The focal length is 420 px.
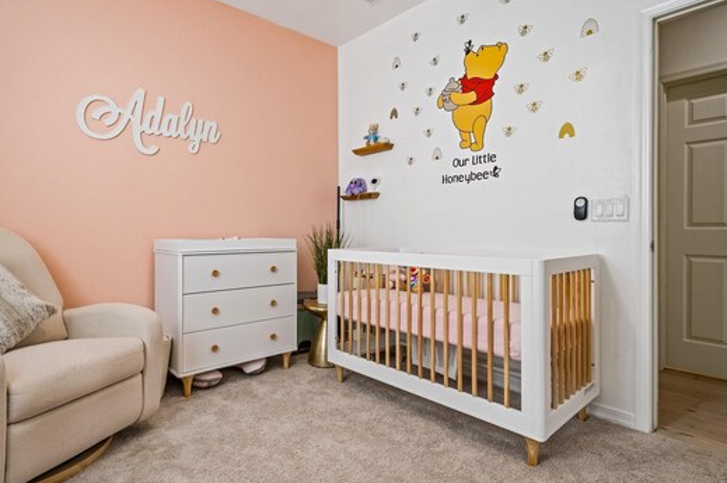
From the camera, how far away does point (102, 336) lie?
1902 mm

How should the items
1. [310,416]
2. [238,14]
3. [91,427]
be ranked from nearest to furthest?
[91,427], [310,416], [238,14]

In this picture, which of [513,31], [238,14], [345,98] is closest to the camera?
[513,31]

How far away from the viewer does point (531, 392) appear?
1719mm

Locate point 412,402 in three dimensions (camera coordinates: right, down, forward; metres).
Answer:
(0.26, 0.87, 2.30)

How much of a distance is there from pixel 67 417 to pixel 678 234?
3648 mm

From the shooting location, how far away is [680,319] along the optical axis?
303 centimetres

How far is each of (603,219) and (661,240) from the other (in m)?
1.21

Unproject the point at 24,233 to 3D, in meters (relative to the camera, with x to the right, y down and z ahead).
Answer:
(-1.82, -0.04, 2.10)

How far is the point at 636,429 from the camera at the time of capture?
2076mm

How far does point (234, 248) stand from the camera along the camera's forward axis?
2.51 metres

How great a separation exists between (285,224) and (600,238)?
2.15m

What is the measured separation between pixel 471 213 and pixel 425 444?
143 cm

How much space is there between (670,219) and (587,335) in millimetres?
1498

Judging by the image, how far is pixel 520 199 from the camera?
2.47 m

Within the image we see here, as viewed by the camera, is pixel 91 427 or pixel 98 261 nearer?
pixel 91 427

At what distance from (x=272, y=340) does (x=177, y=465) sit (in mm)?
1130

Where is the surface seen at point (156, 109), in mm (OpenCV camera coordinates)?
(-1330, -842, 2549)

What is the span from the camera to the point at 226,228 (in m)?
2.94

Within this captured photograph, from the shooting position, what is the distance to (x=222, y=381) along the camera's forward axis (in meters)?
2.54

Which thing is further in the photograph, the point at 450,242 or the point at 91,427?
the point at 450,242

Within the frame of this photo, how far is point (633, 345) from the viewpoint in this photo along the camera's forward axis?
2.12 m
